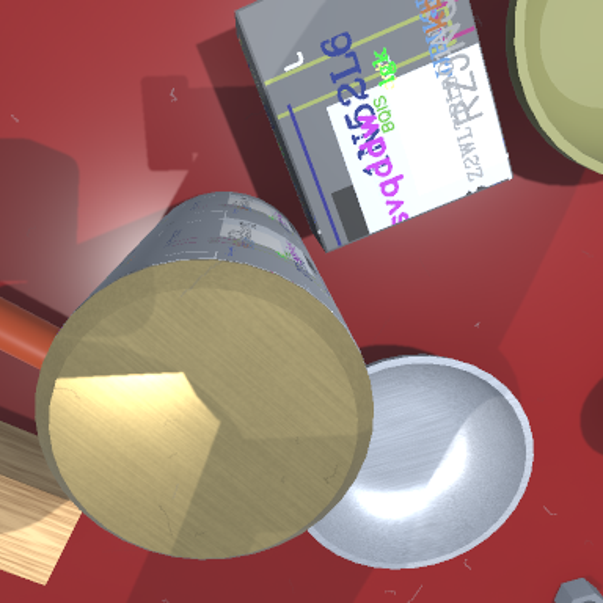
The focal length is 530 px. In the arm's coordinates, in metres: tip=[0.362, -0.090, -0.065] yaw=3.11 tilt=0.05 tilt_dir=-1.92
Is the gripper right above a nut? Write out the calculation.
Nut: pixel (578, 592)
Going straight down, the gripper lands at: (261, 404)
Offset right in the image ≈ 0.158 m
Offset up in the image ≈ -0.175 m
Image right, in the arm's axes = (cos(yaw), sin(yaw)) = (cos(3.11), sin(3.11)) = (-1.000, 0.032)
Image up, in the arm's axes = (-sin(yaw), cos(yaw)) = (-0.032, -1.000)
Move = offset right · image right + offset up · image up = 0.158 · (-1.000, 0.032) + (-0.175) · (-0.032, -1.000) = (-0.152, 0.180) m
New position = tip + move = (0.362, -0.090) + (-0.152, 0.180) = (0.210, 0.090) m
Distance to move = √((-0.152)² + 0.180²) = 0.236 m
Lined up (within 0.02 m)? 0.236 ≥ 0.02, so no
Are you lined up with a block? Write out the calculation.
Block: pixel (2, 504)
Going straight down, the gripper lands at: (261, 404)
Offset right in the image ≈ -0.103 m
Offset up in the image ≈ -0.090 m
Image right, in the arm's axes = (cos(yaw), sin(yaw)) = (cos(3.11), sin(3.11)) = (-1.000, 0.032)
Image up, in the arm's axes = (-sin(yaw), cos(yaw)) = (-0.032, -1.000)
Move = offset right · image right + offset up · image up = -0.103 · (-1.000, 0.032) + (-0.090) · (-0.032, -1.000) = (0.106, 0.087) m
New position = tip + move = (0.362, -0.090) + (0.106, 0.087) = (0.468, -0.003) m
Distance to move = √(0.106² + 0.087²) = 0.137 m
Lined up (within 0.02 m)? 0.137 ≥ 0.02, so no
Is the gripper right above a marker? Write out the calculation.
Marker: pixel (0, 324)
Going straight down, the gripper lands at: (261, 404)
Offset right in the image ≈ -0.096 m
Offset up in the image ≈ -0.019 m (as if seen from straight overhead; perspective puts the point's pixel above the landing spot)
Image right, in the arm's axes = (cos(yaw), sin(yaw)) = (cos(3.11), sin(3.11)) = (-1.000, 0.032)
Image up, in the arm's axes = (-sin(yaw), cos(yaw)) = (-0.032, -1.000)
Move = offset right · image right + offset up · image up = -0.096 · (-1.000, 0.032) + (-0.019) · (-0.032, -1.000) = (0.097, 0.016) m
New position = tip + move = (0.362, -0.090) + (0.097, 0.016) = (0.459, -0.074) m
Distance to move = √(0.097² + 0.016²) = 0.098 m
Lined up (within 0.02 m)? 0.098 ≥ 0.02, so no
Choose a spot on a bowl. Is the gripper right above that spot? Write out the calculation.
Bowl: pixel (431, 465)
Going straight down, the gripper lands at: (261, 404)
Offset right in the image ≈ 0.078 m
Offset up in the image ≈ -0.100 m
Image right, in the arm's axes = (cos(yaw), sin(yaw)) = (cos(3.11), sin(3.11)) = (-1.000, 0.032)
Image up, in the arm's axes = (-sin(yaw), cos(yaw)) = (-0.032, -1.000)
Move = offset right · image right + offset up · image up = 0.078 · (-1.000, 0.032) + (-0.100) · (-0.032, -1.000) = (-0.075, 0.102) m
New position = tip + move = (0.362, -0.090) + (-0.075, 0.102) = (0.287, 0.012) m
Distance to move = √((-0.075)² + 0.102²) = 0.127 m
Lined up (within 0.02 m)? 0.127 ≥ 0.02, so no
